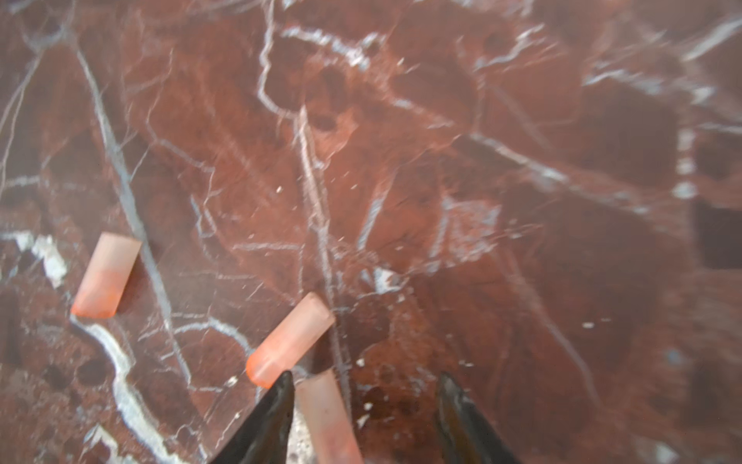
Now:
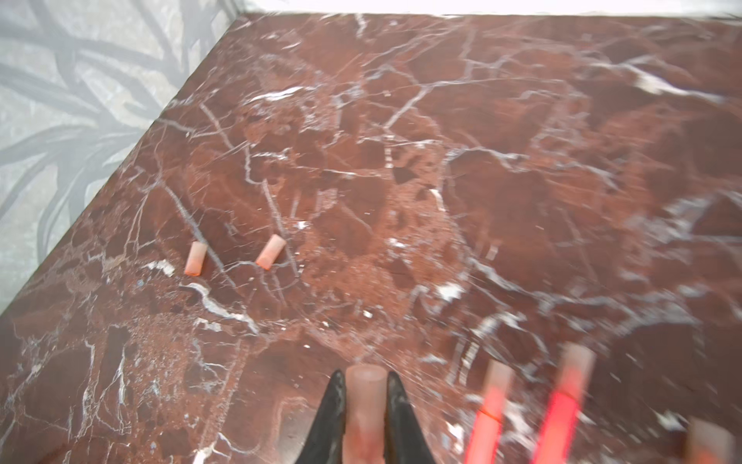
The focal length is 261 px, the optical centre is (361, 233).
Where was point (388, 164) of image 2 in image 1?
[683, 184]
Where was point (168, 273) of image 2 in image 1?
[53, 276]
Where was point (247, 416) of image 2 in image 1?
out of view
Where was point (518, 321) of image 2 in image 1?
out of view
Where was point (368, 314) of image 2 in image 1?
out of view
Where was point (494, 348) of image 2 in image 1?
out of view
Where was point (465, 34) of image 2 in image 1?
out of view
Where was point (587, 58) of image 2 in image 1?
out of view
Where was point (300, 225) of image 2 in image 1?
[380, 281]
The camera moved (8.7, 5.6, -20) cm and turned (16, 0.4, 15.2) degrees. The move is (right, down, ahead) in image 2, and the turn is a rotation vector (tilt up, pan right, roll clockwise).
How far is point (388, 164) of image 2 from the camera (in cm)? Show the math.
In image 1: (683, 184)
Lens distortion: small
With the camera's turn undone = (683, 184) rotated by (-16, -0.4, -15.2) degrees = (648, 179)
Disparity in x = 648 − 388 = 260 px
Pixels from centre = 648 − 361 = 287 px
Depth = (focal length × move right − pixels from centre × move ahead) / disparity = (261 × 8.7 − 287 × (-20)) / 260 = (2270.7 − (-5740)) / 260 = 8010.7 / 260 = 30.8 cm
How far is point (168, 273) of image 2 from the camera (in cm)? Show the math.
In image 1: (53, 276)
Lens distortion: small
With the camera's turn undone = (53, 276) rotated by (-16, -0.4, -15.2) degrees = (39, 453)
Disparity in y = 453 − 273 = 180 px
Pixels from centre = 453 − 233 = 220 px
Depth = (focal length × move down − pixels from centre × move ahead) / disparity = (261 × 5.6 − 220 × (-20)) / 180 = (1461.6 − (-4400)) / 180 = 5861.6 / 180 = 32.6 cm
